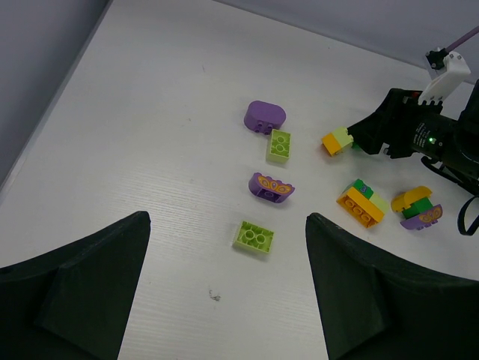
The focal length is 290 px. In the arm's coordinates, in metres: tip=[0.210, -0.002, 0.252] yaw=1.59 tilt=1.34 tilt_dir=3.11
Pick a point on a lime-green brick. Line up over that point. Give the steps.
Lime-green brick: at (280, 140)
Going straight down, the gripper lands at: (188, 281)
Gap right in the picture ≈ 0.127 m
Gap up in the picture ≈ 0.217 m
Picture right, in the arm's axes = (cos(yaw), sin(yaw)) = (cos(1.59), sin(1.59)) = (-0.019, 1.000)
Picture up, in the arm's axes = (-sin(yaw), cos(yaw)) = (-1.000, -0.019)
Move = gap right · picture right + gap up · picture up = 0.127 · (-0.019, 1.000) + 0.217 · (-1.000, -0.019) = (-0.219, 0.123) m
Target = tip + move = (0.210, -0.002) + (-0.219, 0.123) = (-0.009, 0.121) m
Distance to move = √((-0.219)² + 0.123²) = 0.251 m
Lined up before moving (within 0.02 m)? 0.251 ≥ 0.02, so no
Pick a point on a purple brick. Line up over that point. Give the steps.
Purple brick: at (263, 116)
Going straight down, the gripper lands at: (188, 281)
Gap right in the picture ≈ 0.096 m
Gap up in the picture ≈ 0.246 m
Picture right, in the arm's axes = (cos(yaw), sin(yaw)) = (cos(1.59), sin(1.59)) = (-0.019, 1.000)
Picture up, in the arm's axes = (-sin(yaw), cos(yaw)) = (-1.000, -0.019)
Move = gap right · picture right + gap up · picture up = 0.096 · (-0.019, 1.000) + 0.246 · (-1.000, -0.019) = (-0.248, 0.091) m
Target = tip + move = (0.210, -0.002) + (-0.248, 0.091) = (-0.038, 0.089) m
Distance to move = √((-0.248)² + 0.091²) = 0.264 m
Lined up before moving (within 0.02 m)? 0.264 ≥ 0.02, so no
